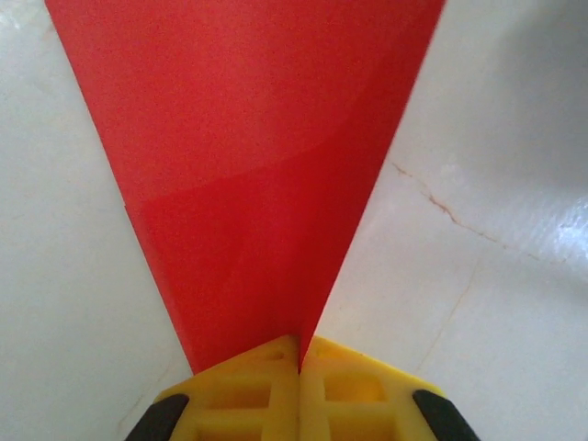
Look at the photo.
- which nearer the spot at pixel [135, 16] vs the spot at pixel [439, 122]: The spot at pixel [135, 16]
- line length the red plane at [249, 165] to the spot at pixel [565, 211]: 12.0 cm
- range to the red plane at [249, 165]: 9.2 cm
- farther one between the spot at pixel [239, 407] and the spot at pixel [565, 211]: The spot at pixel [565, 211]
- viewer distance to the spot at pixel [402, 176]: 10.8 cm
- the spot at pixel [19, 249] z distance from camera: 7.7 cm
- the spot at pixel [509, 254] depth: 12.5 cm
